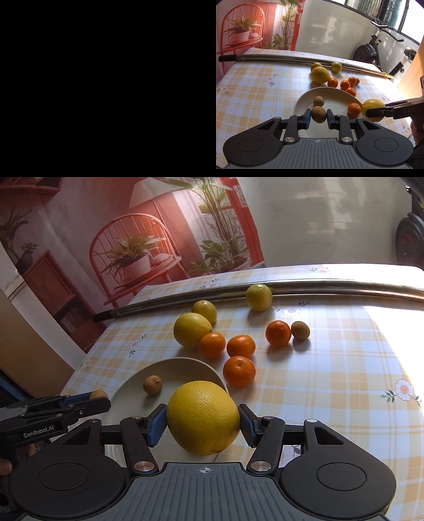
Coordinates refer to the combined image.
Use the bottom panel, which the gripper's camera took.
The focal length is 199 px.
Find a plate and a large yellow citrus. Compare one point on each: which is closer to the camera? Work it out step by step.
Plate: pixel (169, 362), depth ≈ 28.8 cm
Large yellow citrus: pixel (204, 418), depth ≈ 11.1 cm
Compare the depths: 11.1 < 28.8
Closer: large yellow citrus
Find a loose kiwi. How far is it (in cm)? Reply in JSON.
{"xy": [300, 330], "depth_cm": 24.0}
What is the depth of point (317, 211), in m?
0.812
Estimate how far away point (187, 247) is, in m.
0.904
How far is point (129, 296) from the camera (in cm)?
94.6
